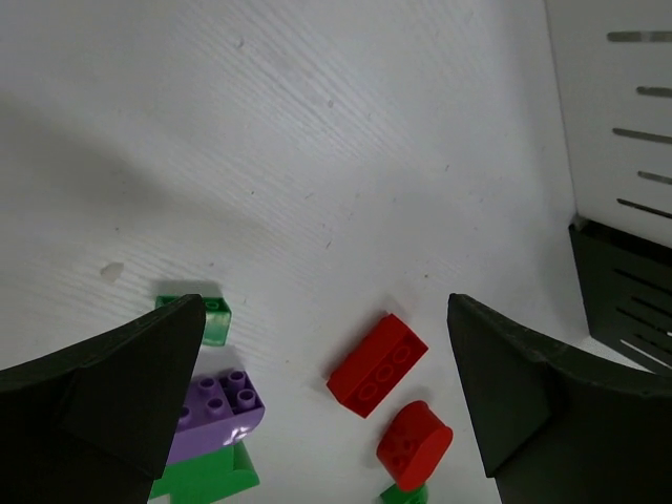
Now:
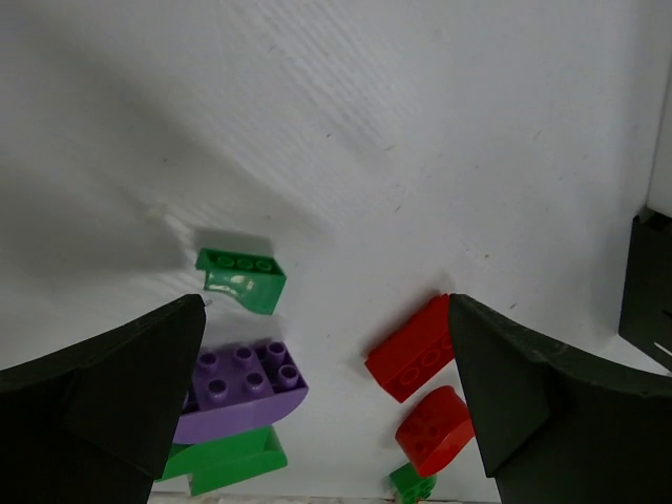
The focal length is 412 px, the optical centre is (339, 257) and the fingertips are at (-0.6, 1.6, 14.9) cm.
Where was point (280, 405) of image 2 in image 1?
[240, 425]
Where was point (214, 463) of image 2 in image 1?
[188, 483]
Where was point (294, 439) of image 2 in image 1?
[271, 465]
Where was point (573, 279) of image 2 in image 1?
[524, 288]
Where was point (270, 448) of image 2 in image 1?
[239, 467]
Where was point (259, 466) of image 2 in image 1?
[232, 486]
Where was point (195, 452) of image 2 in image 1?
[170, 473]
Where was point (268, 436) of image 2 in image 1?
[235, 455]
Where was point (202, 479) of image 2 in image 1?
[178, 500]
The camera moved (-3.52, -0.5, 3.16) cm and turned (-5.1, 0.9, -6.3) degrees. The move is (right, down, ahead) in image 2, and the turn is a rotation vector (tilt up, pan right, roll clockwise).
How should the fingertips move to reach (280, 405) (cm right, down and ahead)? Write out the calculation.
Match in image 1: (240, 425)
Lens distortion: small
Without the rotation = (240, 425) rotated by (5.1, -0.9, 6.3) degrees = (221, 373)
Disparity in x = 221 - 280 = -59 px
Pixels from centre = 221 - 339 = -118 px
Depth = (focal length * move right - pixels from centre * move ahead) / disparity = (412 * (-3.52) - (-118) * 3.16) / (-59) = (-1450.24 - (-372.88)) / (-59) = -1077.36 / (-59) = 18.3 cm
Right of the camera = (x - centre x) * depth / focal length = (280 - 339) * 18.3 / 412 = -2.6 cm
Down from the camera = (y - centre y) * depth / focal length = (405 - 257) * 18.3 / 412 = 6.6 cm
From the fingertips = (right, down, depth) - fingertips = (-2.6, 6.6, 18.3) - (-0.6, 1.6, 14.9) = (-2.0, 5.0, 3.4) cm
Between the fingers? no
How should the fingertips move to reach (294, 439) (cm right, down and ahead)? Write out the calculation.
Match in image 1: (271, 465)
Lens distortion: small
Without the rotation = (271, 465) rotated by (5.1, -0.9, 6.3) degrees = (247, 413)
Disparity in x = 247 - 294 = -47 px
Pixels from centre = 247 - 339 = -92 px
Depth = (focal length * move right - pixels from centre * move ahead) / disparity = (412 * (-3.52) - (-92) * 3.16) / (-47) = (-1450.24 - (-290.72)) / (-47) = -1159.52 / (-47) = 24.7 cm
Right of the camera = (x - centre x) * depth / focal length = (294 - 339) * 24.7 / 412 = -2.7 cm
Down from the camera = (y - centre y) * depth / focal length = (439 - 257) * 24.7 / 412 = 10.9 cm
From the fingertips = (right, down, depth) - fingertips = (-2.7, 10.9, 24.7) - (-0.6, 1.6, 14.9) = (-2.1, 9.3, 9.8) cm
Between the fingers? no
